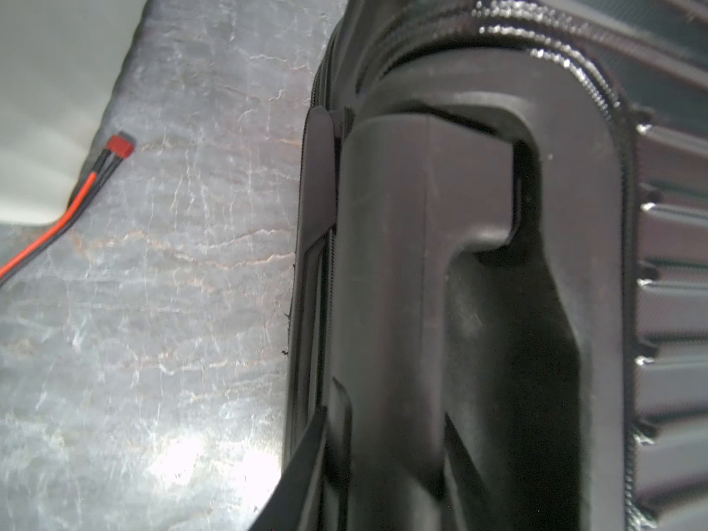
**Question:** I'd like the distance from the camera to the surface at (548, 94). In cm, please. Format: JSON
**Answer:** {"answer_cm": 7.0}

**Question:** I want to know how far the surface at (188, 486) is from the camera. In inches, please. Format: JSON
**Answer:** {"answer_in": 9.7}

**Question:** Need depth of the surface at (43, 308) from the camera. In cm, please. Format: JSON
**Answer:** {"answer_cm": 22.4}

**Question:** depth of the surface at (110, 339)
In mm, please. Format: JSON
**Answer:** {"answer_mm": 233}

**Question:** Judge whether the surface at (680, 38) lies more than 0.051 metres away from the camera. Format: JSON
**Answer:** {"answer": true}

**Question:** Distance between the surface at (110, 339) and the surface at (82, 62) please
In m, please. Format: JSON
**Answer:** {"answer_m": 0.171}

